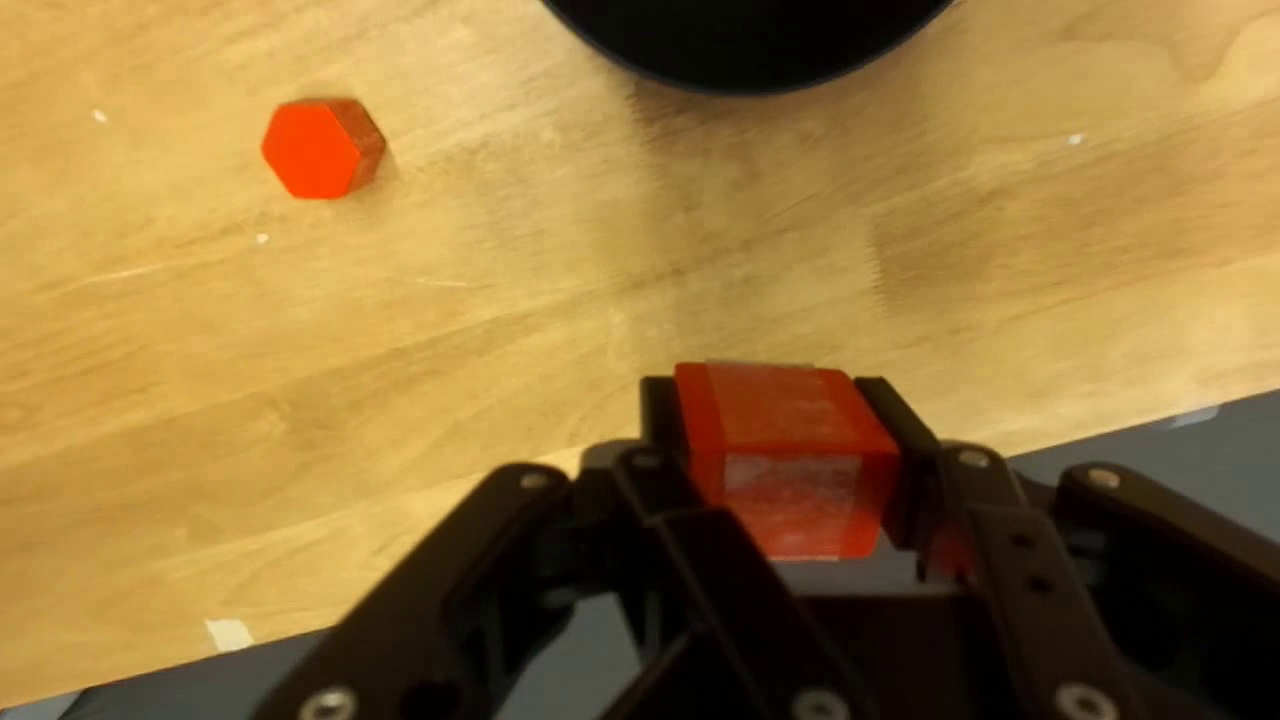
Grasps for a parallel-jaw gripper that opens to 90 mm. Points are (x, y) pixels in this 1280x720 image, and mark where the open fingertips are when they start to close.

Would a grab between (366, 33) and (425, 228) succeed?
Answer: No

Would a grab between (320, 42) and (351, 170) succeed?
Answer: No

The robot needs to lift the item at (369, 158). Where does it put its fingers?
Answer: [[297, 71], [369, 212]]

